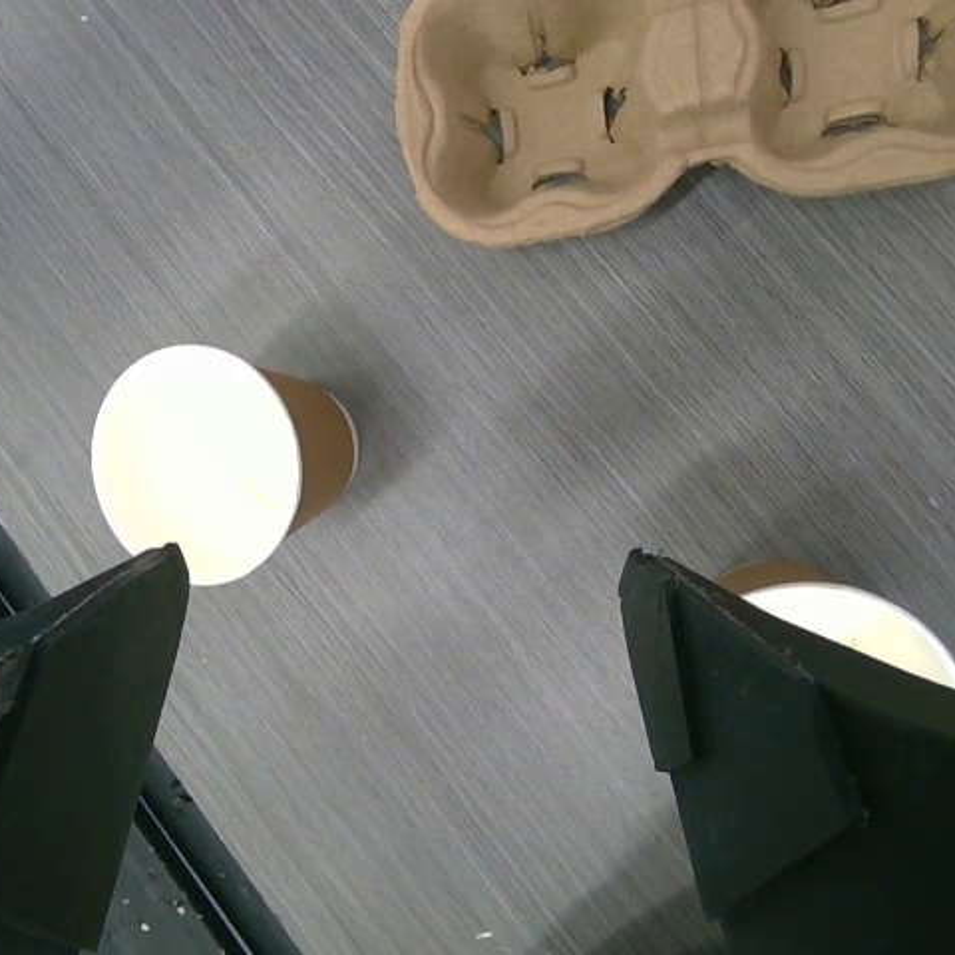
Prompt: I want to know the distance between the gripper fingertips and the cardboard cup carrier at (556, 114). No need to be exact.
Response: Around 0.24 metres.

